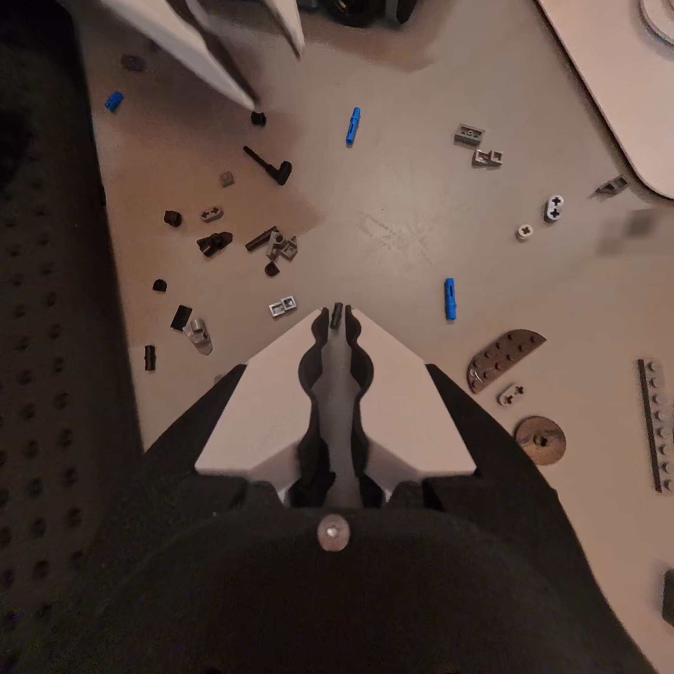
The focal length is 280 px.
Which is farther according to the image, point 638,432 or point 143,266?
point 143,266

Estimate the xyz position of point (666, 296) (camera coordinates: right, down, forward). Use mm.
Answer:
(175, -22, 150)

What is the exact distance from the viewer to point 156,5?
0.358 ft

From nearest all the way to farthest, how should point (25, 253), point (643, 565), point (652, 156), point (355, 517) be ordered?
point (355, 517)
point (643, 565)
point (652, 156)
point (25, 253)

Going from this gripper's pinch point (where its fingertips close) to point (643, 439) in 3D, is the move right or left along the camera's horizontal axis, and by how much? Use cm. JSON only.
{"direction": "right", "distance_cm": 15.4}

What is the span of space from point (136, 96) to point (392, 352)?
0.29 meters

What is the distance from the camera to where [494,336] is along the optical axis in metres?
0.16

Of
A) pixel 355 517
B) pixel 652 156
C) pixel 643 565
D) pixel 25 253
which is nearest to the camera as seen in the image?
pixel 355 517

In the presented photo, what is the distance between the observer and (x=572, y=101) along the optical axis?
17.3 cm

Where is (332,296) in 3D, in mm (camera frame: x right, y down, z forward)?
(-3, -25, 176)

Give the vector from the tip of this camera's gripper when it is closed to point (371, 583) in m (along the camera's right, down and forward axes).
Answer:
(0.005, 0.053, -0.109)

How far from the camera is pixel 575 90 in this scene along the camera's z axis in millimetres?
174

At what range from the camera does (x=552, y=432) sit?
0.15 m

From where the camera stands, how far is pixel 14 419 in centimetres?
16.8

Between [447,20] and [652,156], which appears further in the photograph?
[447,20]

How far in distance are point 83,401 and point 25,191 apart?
154 millimetres

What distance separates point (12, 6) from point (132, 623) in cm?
42.0

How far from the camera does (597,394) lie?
0.15 m

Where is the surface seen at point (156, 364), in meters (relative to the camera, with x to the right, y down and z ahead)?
(-0.117, 0.018, 0.184)

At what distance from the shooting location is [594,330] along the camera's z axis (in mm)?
153

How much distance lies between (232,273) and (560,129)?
0.22m

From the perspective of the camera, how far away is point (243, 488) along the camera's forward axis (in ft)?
0.20

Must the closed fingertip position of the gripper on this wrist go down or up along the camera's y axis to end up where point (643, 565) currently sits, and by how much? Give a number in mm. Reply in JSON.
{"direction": "down", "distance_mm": 123}

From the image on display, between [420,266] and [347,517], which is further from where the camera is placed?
[420,266]

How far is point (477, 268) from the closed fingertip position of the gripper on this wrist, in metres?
0.09

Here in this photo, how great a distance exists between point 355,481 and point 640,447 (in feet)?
0.48

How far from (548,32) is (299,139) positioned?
0.17 metres
